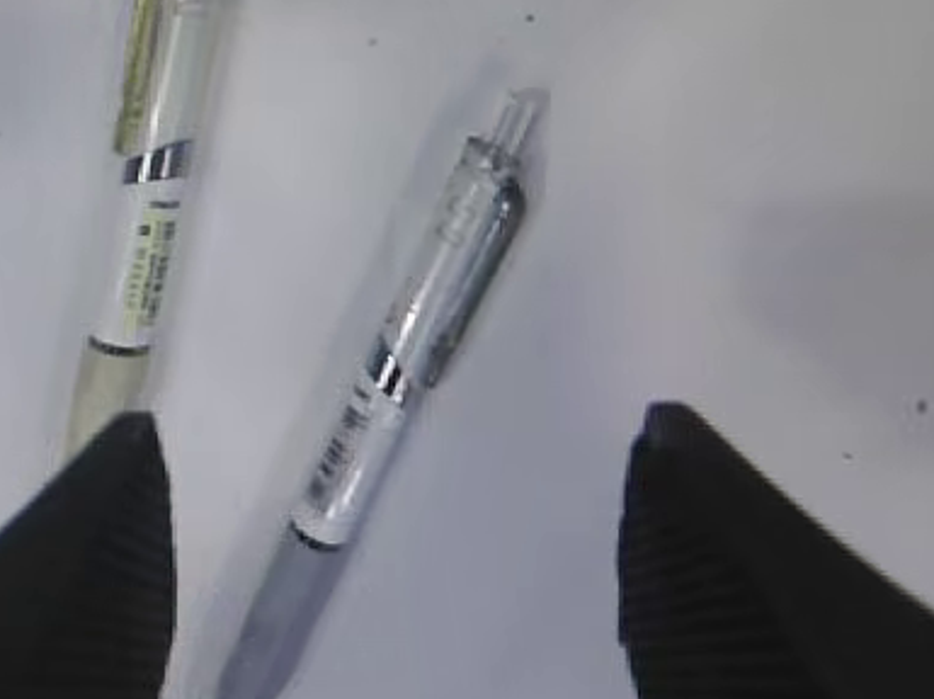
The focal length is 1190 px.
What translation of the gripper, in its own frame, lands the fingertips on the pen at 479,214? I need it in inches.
0.7 right, then 0.8 down, then 3.8 forward
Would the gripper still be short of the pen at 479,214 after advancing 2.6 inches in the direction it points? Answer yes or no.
yes
